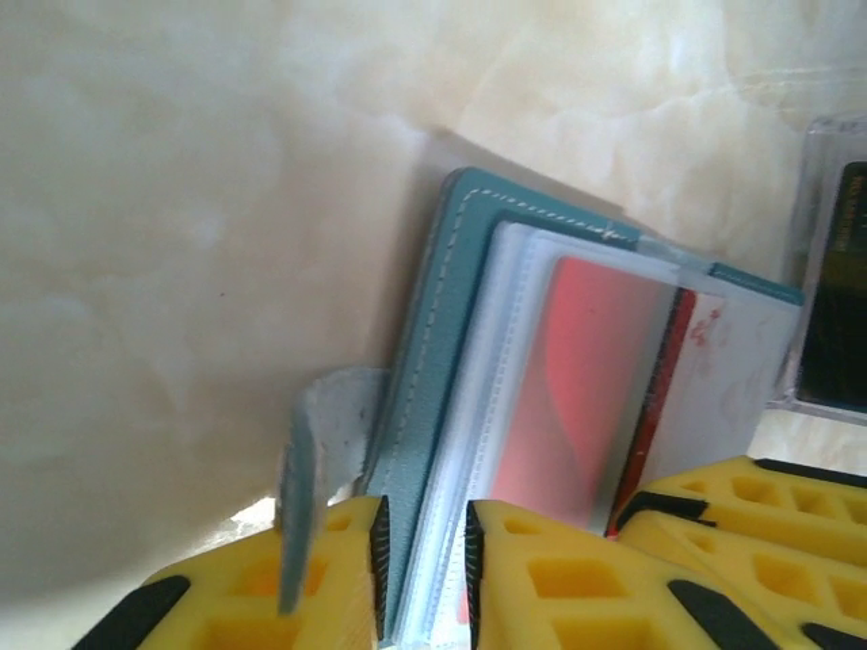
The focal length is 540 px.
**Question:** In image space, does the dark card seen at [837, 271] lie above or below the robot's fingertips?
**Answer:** Above

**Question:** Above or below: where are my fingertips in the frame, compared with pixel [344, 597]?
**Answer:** Above

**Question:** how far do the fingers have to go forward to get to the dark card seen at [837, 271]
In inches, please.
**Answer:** Around 4.0 in

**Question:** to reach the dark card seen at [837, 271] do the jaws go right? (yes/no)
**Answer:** Yes

